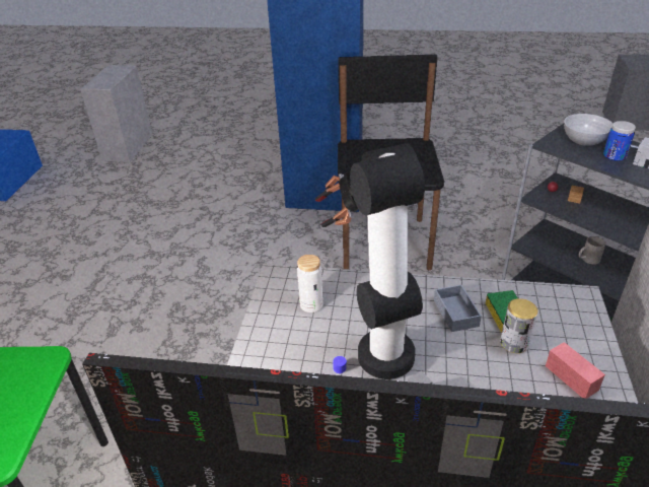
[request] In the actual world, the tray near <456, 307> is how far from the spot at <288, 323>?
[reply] 0.43 metres.
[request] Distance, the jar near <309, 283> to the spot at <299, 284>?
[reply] 0.03 metres.
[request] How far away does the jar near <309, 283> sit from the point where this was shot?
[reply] 1.44 metres.
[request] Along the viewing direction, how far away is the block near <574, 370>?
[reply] 1.26 metres.
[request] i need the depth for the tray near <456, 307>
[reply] 1.50 metres.
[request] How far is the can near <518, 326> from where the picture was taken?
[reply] 1.32 metres.
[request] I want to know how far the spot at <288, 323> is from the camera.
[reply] 1.48 metres.
